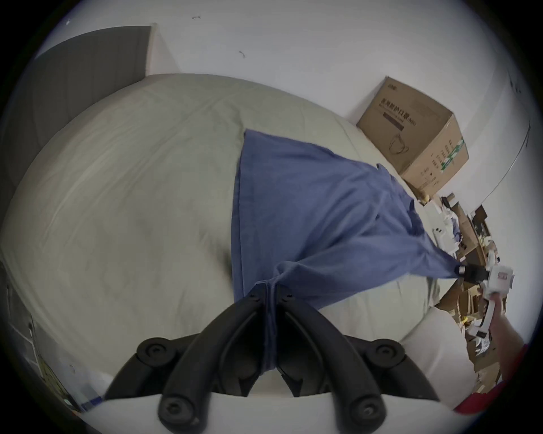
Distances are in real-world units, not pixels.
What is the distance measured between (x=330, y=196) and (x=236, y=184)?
156mm

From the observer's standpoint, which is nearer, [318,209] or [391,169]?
[318,209]

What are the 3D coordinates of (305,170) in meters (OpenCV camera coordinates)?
(0.062, -0.087, 0.282)

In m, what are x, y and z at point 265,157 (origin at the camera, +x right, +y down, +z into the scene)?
(-0.010, -0.105, 0.269)

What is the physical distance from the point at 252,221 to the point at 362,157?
52.2cm

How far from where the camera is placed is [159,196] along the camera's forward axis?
166 mm

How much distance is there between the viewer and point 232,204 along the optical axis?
0.643 ft

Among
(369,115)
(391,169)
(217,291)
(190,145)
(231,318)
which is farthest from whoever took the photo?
(369,115)

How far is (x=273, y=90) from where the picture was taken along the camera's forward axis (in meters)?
0.691

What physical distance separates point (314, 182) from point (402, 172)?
750mm

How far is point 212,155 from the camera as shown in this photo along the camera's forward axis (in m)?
0.234

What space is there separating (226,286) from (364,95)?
1.347 metres

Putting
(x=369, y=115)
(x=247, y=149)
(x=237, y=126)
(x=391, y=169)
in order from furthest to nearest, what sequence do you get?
(x=369, y=115) > (x=391, y=169) > (x=237, y=126) > (x=247, y=149)

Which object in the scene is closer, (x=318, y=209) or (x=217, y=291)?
(x=217, y=291)

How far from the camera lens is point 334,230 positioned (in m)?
0.217

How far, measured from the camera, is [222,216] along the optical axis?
18.2cm

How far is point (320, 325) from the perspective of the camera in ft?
0.198

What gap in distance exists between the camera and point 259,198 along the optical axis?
21.3 centimetres

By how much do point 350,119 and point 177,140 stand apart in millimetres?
1222

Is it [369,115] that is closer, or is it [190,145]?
[190,145]

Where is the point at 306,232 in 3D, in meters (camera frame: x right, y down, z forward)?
(0.044, 0.019, 0.203)

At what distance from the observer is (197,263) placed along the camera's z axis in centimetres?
14.4

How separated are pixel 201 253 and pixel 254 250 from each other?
55 millimetres
